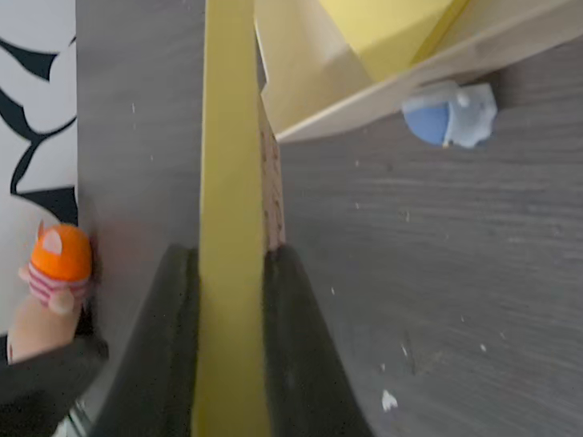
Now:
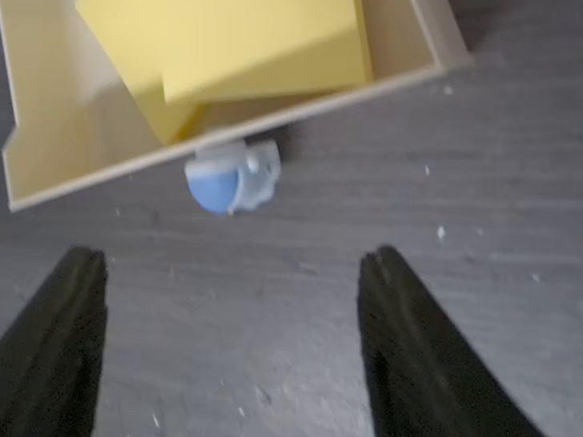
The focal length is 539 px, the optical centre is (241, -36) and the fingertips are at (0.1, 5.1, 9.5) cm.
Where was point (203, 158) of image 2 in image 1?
[415, 97]
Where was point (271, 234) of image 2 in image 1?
[497, 178]
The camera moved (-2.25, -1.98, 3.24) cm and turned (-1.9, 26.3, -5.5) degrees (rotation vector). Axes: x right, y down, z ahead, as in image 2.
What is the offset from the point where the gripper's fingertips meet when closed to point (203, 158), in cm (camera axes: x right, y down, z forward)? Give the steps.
Match in image 1: (415, 97)
Lens distortion: small
With the camera's turn undone = (415, 97) rotated by (1.9, -26.3, 5.5) degrees = (149, 77)
Disparity in y = 77 - 158 = -81 px
Pixels from centre = 77 - (-36) = 113 px
Depth = (focal length * move down - pixels from centre * move ahead) / disparity = (539 * (-1.98) - 113 * 3.24) / (-81) = (-1067.22 - 366.12) / (-81) = -1433.34 / (-81) = 17.7 cm
Right of the camera: about -1.2 cm
Down from the camera: about 6.0 cm
From the fingertips = (right, down, depth) - fingertips = (-1.2, 6.0, 17.7) - (0.1, 5.1, 9.5) = (-1.3, 0.9, 8.2) cm
Is that point where the fingertips would close? no
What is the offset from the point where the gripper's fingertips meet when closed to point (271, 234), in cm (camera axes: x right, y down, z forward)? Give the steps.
Match in image 1: (497, 178)
Lens distortion: small
With the camera's turn undone = (497, 178) rotated by (1.9, -26.3, 5.5) degrees = (213, 149)
Disparity in y = 149 - 234 = -85 px
Pixels from centre = 149 - (-36) = 185 px
Depth = (focal length * move down - pixels from centre * move ahead) / disparity = (539 * (-1.98) - 185 * 3.24) / (-85) = (-1067.22 - 599.4) / (-85) = -1666.62 / (-85) = 19.6 cm
Right of the camera: about 1.1 cm
Down from the camera: about 9.2 cm
From the fingertips = (right, down, depth) - fingertips = (1.1, 9.2, 19.6) - (0.1, 5.1, 9.5) = (1.0, 4.1, 10.1) cm
Is that point where the fingertips would close? no
